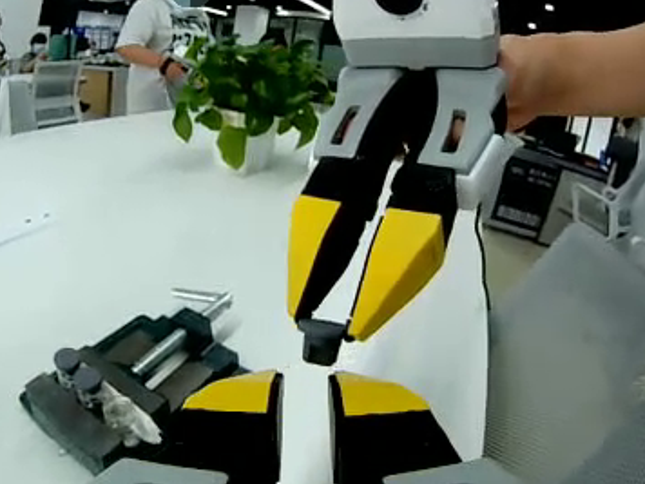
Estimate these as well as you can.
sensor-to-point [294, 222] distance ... 14.6 centimetres.
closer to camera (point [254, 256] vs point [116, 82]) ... Point [254, 256].
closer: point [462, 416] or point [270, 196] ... Point [462, 416].
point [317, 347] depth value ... 12.4 centimetres.
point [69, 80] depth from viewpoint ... 254.4 centimetres.
